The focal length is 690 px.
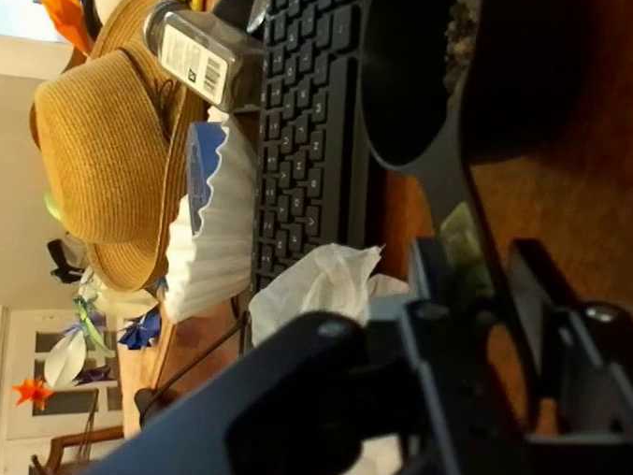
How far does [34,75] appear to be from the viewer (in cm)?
177.4

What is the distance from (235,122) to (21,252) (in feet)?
6.105

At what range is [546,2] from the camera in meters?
0.181

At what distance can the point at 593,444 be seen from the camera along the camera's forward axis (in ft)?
0.312

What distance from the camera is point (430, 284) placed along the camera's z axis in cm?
14.1

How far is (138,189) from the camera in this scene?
643 mm

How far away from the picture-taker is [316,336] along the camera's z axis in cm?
11.8

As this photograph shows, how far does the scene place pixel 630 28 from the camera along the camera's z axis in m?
0.182

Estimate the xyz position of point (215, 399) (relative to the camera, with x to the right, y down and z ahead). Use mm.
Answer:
(-15, 24, 103)

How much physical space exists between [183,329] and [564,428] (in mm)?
634

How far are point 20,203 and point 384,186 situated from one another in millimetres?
1909

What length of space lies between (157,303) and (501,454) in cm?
75.4

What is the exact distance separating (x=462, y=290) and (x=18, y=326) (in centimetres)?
226.1

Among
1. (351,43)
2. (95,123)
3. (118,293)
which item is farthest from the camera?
(118,293)

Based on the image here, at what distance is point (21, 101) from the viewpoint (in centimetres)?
181.9

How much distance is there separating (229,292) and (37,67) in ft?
5.008

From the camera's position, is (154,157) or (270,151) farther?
(154,157)

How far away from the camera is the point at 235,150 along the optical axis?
0.442 metres

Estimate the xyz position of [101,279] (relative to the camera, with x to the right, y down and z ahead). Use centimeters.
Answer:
(-23.1, 4.4, 75.3)

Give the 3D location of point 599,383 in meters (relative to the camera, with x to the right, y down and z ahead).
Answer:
(0.044, 0.023, 0.107)

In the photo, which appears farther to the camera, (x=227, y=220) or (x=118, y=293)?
(x=118, y=293)

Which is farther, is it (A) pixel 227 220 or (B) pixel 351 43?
(A) pixel 227 220

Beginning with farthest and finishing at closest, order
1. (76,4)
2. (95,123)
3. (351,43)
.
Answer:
(76,4) → (95,123) → (351,43)
